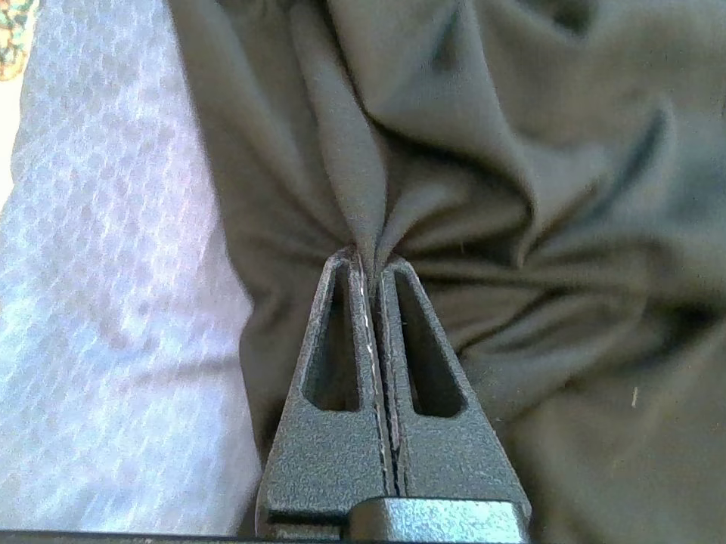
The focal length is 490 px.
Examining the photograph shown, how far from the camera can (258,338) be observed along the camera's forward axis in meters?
0.135

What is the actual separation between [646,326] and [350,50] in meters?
0.118

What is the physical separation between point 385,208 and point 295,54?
56 mm

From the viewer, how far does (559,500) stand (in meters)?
0.133

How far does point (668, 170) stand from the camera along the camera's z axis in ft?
0.504

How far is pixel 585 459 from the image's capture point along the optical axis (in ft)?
0.453

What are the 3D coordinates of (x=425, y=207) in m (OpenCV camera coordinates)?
(0.016, -0.017, 0.134)

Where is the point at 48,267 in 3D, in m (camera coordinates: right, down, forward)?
(-0.105, -0.002, 0.156)

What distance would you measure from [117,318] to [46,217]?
0.159 ft

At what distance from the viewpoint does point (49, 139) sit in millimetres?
163

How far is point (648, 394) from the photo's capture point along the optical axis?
145 mm

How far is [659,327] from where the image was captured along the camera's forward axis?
151 mm

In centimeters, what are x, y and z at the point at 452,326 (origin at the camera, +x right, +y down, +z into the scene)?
(2.4, 1.5, 13.8)

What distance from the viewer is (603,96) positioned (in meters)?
0.156

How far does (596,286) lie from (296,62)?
10.9 cm

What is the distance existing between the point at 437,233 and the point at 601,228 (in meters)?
0.047

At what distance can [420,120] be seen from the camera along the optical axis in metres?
0.138

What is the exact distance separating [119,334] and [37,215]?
0.187 ft
